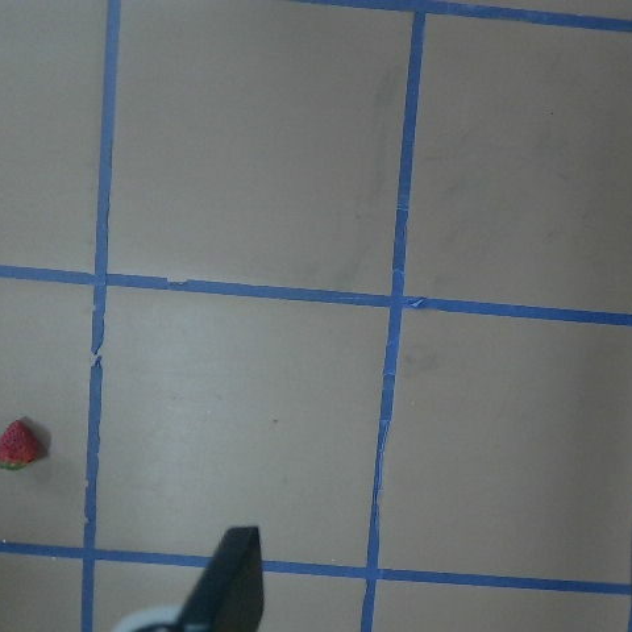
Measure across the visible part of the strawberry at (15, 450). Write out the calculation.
Physical span ≈ 3.1 cm
Opposite edges: (2, 434), (27, 463)
Apparent span = √((27 - 2)² + (463 - 434)²) = 38 px
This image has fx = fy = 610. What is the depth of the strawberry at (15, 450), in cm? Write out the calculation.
Depth = focal length · physical span / apparent span = 610 · 3.1 / 38 = 49.8 cm
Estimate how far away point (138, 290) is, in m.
0.504
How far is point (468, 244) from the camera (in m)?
0.507
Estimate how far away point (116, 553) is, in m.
0.527
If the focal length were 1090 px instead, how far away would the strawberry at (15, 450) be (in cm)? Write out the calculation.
Depth = focal length · physical span / apparent span = 1090 · 3.1 / 38 = 88.9 cm
